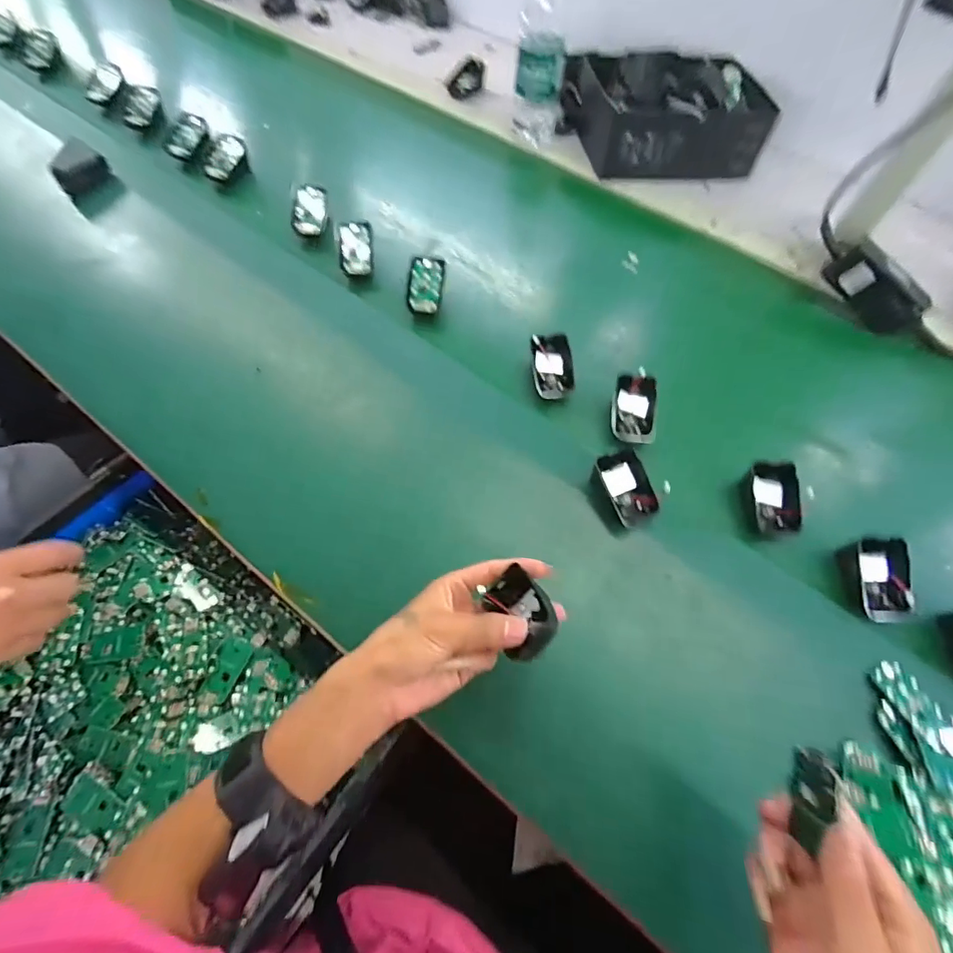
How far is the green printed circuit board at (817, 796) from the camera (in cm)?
27.8
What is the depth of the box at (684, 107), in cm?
71.8
